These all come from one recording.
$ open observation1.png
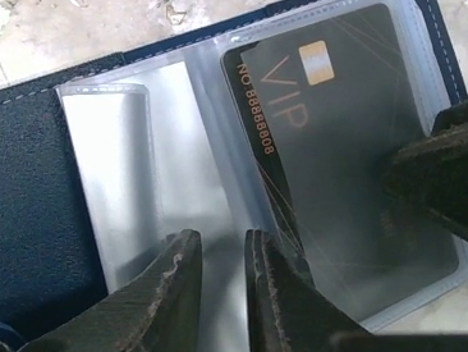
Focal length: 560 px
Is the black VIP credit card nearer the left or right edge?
Right
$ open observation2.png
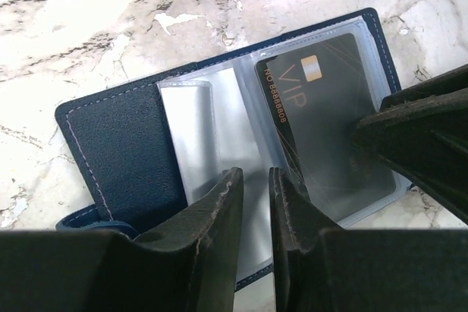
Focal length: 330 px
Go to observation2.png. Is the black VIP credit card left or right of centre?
Right
